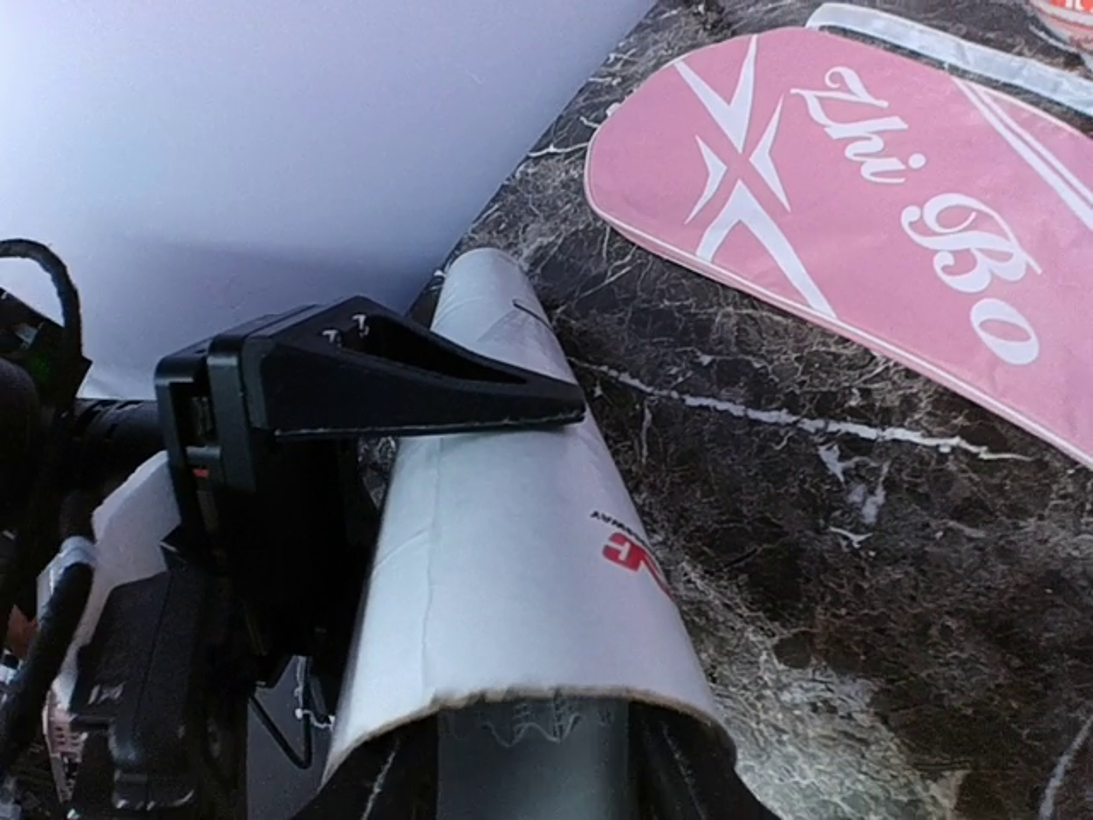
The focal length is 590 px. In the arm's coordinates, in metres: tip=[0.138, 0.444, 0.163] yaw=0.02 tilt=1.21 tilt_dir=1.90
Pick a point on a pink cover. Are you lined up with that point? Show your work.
Pink cover: at (897, 204)
Where the gripper would land if it went straight down: (533, 709)
Gap right in the image ≈ 0.128 m
Gap up in the image ≈ 0.220 m
Image right, in the arm's axes = (cos(yaw), sin(yaw)) = (cos(0.02), sin(0.02)) = (1.000, 0.020)
Image up, in the arm's axes = (-sin(yaw), cos(yaw)) = (-0.020, 1.000)
Move = gap right × image right + gap up × image up = 0.128 × (1.000, 0.020) + 0.220 × (-0.020, 1.000) = (0.124, 0.223) m
Target = tip + move = (0.138, 0.444) + (0.124, 0.223) = (0.262, 0.667) m
Distance to move = √(0.124² + 0.223²) = 0.255 m
Lined up (within 0.02 m)? 0.255 ≥ 0.02, so no
